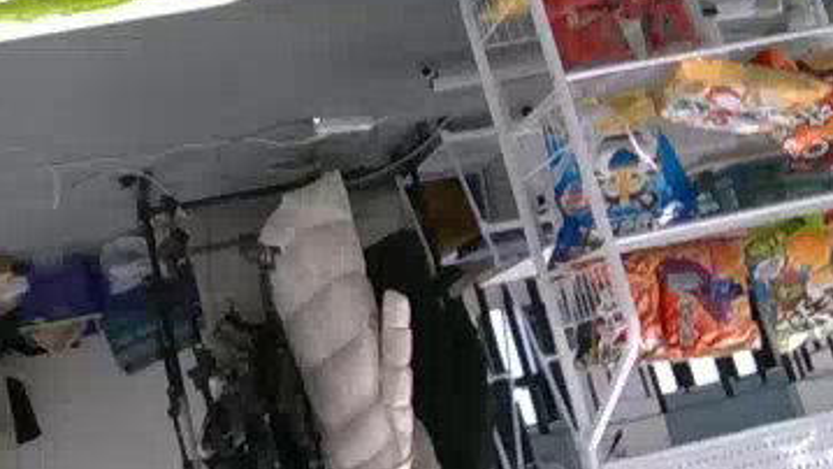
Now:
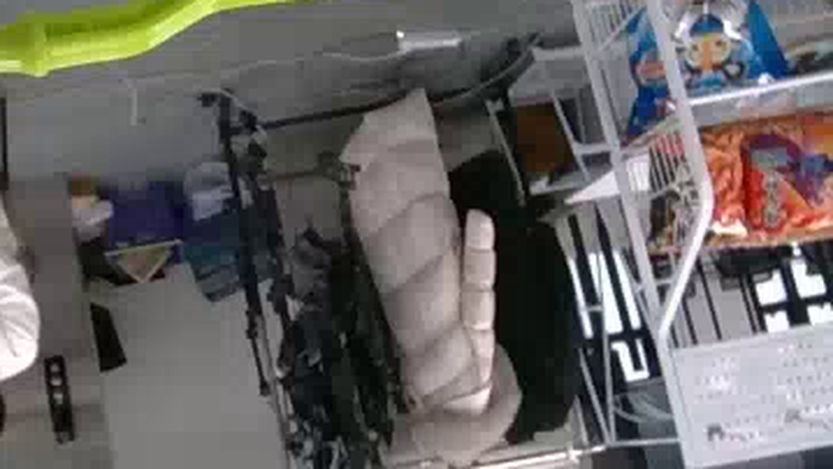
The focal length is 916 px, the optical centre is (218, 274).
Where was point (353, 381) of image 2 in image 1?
[278, 461]
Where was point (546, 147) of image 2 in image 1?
[453, 220]
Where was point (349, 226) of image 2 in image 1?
[270, 307]
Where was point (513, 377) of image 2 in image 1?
[432, 451]
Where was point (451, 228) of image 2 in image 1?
[368, 307]
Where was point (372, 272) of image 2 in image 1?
[293, 351]
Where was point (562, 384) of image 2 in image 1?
[479, 459]
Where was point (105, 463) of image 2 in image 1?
out of view
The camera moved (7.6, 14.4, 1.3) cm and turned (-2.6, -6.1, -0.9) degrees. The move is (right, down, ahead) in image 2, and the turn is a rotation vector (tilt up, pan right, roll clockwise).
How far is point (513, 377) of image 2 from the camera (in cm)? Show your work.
Match in image 1: (432, 451)
Lens distortion: small
Without the rotation = (432, 451) rotated by (2.6, 6.1, 0.9) degrees = (533, 417)
Shift in y = 417 - 377 = 40 px
Pixels from centre = 417 - 274 = 143 px
Depth = (focal length * move down - pixels from centre * move ahead) / shift = (916 * 14.4 - 143 * 1.3) / 40 = (13190.4 - 185.9) / 40 = 13004.5 / 40 = 325.1 cm
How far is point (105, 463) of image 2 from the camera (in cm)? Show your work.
Match in image 1: out of view, so can't triangulate
Estimated depth: about 379.4 cm
